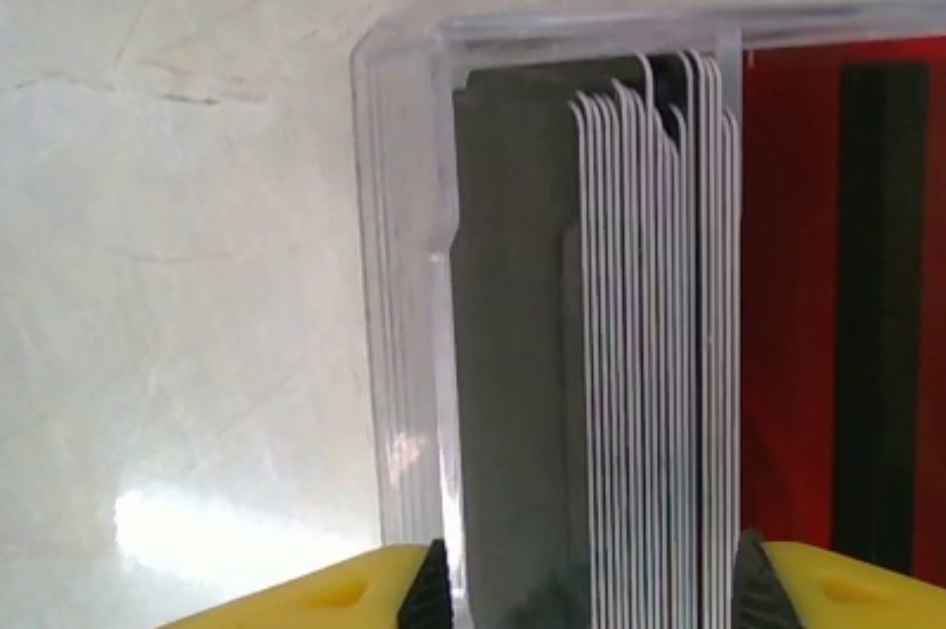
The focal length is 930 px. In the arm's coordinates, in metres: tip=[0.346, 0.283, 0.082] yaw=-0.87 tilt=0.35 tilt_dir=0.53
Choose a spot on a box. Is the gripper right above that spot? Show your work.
Box: at (400, 381)
Where the gripper would land: (586, 546)
Error right in the picture ≈ -0.029 m
Error up in the picture ≈ 0.005 m
Picture right, in the arm's axes = (cos(yaw), sin(yaw)) = (cos(-0.87), sin(-0.87)) = (0.645, -0.764)
Picture up, in the arm's axes = (-sin(yaw), cos(yaw)) = (0.764, 0.645)
Move = error right × picture right + error up × picture up = -0.029 × (0.645, -0.764) + 0.005 × (0.764, 0.645) = (-0.015, 0.025) m
Goal = tip + move = (0.346, 0.283) + (-0.015, 0.025) = (0.331, 0.308) m
Distance to move = √((-0.015)² + 0.025²) = 0.029 m
Lined up (within 0.02 m)? 0.029 ≥ 0.02, so no
